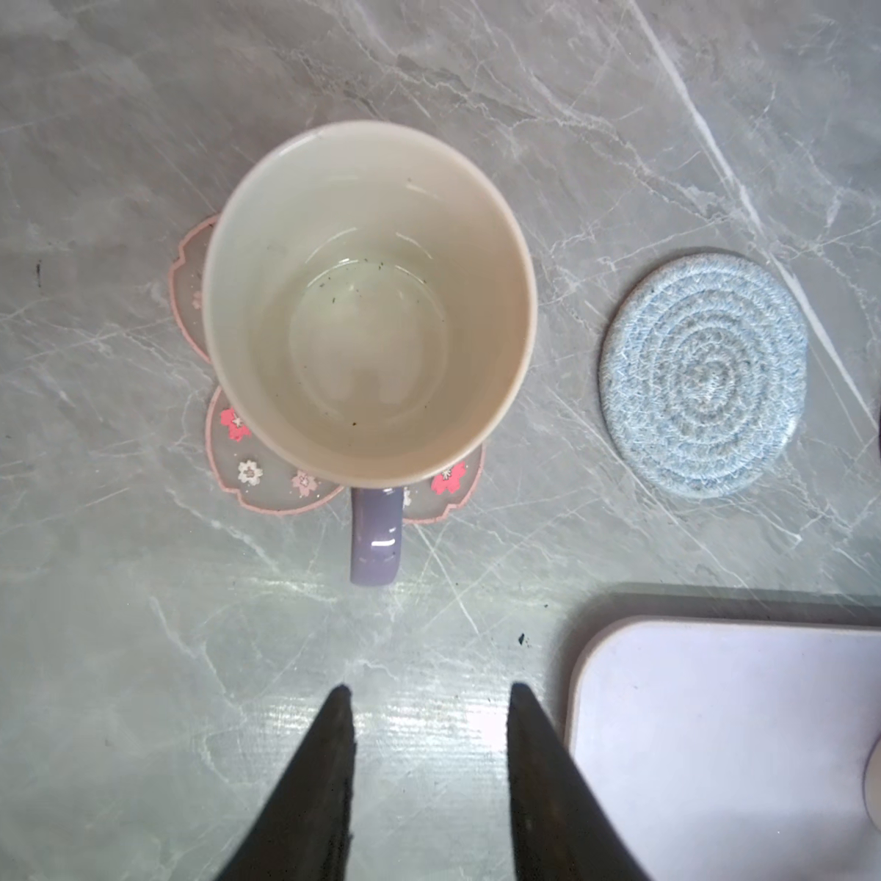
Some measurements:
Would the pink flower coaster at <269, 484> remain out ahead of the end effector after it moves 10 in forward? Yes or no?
no
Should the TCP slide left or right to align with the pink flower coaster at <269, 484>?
left
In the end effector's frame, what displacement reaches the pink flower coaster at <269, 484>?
2.6 in to the left, 1.0 in down, 4.7 in forward
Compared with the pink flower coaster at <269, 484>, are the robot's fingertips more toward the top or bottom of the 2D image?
bottom
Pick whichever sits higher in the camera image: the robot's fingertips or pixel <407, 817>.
the robot's fingertips
